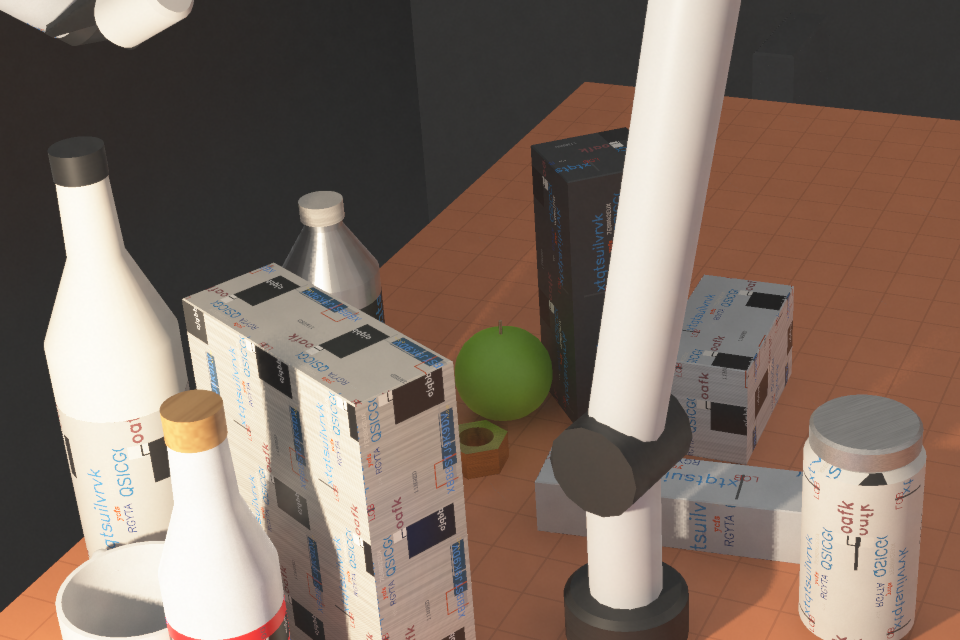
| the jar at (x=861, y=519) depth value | 36.2 in |
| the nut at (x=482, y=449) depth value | 45.0 in |
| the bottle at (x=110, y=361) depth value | 36.8 in |
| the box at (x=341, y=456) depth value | 32.9 in |
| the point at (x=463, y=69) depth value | 130.7 in |
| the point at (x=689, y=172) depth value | 32.0 in |
